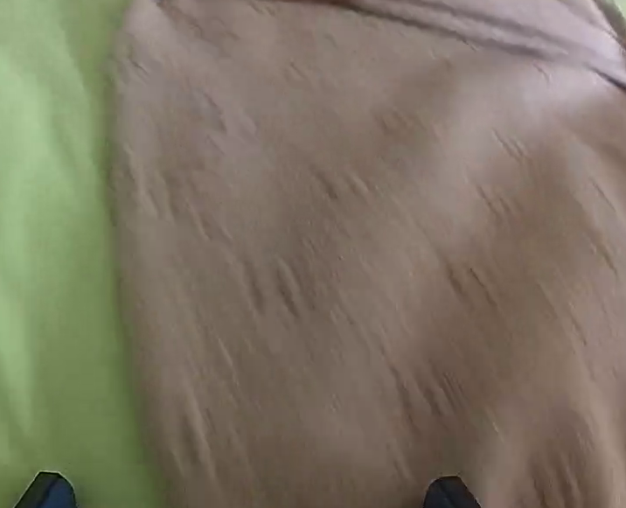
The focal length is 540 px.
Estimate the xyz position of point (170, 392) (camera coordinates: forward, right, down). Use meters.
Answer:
(0.123, -0.034, 0.033)

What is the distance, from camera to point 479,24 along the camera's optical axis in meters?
0.309

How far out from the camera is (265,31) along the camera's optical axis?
0.240 metres

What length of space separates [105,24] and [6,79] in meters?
0.062

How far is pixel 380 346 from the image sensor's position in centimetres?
14.2

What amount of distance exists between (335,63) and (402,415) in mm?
163

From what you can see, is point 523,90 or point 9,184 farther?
point 523,90

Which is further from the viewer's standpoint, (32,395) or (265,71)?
(265,71)

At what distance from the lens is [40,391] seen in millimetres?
115

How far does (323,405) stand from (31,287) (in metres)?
0.084

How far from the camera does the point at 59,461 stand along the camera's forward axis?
107 mm

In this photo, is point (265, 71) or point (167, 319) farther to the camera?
point (265, 71)

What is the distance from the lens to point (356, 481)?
4.63 inches

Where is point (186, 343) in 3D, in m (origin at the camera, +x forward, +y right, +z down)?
(0.131, -0.031, 0.022)

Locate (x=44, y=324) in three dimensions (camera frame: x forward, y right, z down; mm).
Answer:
(126, -69, 17)

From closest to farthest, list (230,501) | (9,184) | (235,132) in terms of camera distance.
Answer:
1. (230,501)
2. (9,184)
3. (235,132)

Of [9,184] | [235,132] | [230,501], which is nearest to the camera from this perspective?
[230,501]

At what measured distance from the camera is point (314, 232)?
0.163 meters

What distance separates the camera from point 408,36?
0.907 feet

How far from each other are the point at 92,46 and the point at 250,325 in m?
0.157

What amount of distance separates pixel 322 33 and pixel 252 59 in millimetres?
50

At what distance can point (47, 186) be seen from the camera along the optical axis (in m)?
0.155

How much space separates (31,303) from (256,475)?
7.4cm
